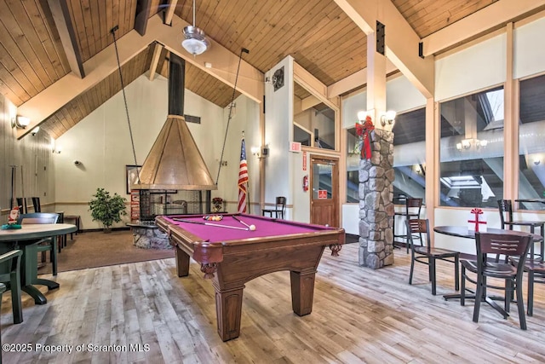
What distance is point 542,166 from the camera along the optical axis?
4062 millimetres

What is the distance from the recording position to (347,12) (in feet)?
13.4

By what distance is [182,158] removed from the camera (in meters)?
6.17

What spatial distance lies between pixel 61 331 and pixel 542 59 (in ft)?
22.3

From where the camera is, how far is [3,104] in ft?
13.0

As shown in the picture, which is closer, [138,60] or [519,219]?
[519,219]

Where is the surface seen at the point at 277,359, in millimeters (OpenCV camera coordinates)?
(34, 1268, 1941)

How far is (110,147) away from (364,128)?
719 centimetres

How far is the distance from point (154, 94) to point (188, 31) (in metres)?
5.02

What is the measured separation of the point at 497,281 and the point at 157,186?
19.3ft

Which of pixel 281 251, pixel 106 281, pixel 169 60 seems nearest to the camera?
pixel 281 251

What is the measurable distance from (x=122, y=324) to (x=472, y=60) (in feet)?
21.0

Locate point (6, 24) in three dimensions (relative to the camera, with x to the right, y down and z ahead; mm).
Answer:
(-2848, -1686, 2902)

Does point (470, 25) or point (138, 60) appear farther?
point (138, 60)

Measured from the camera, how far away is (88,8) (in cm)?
376

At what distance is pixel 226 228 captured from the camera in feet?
9.63

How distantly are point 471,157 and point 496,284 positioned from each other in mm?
2327

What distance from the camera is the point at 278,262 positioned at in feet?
7.72

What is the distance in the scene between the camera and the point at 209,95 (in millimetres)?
8953

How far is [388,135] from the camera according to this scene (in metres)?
4.44

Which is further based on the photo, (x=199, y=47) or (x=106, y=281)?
(x=199, y=47)

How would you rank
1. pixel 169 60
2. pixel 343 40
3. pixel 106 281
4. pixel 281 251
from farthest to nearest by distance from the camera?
1. pixel 169 60
2. pixel 343 40
3. pixel 106 281
4. pixel 281 251

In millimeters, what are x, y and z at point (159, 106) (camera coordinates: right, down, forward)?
(-3560, -2364, 8555)
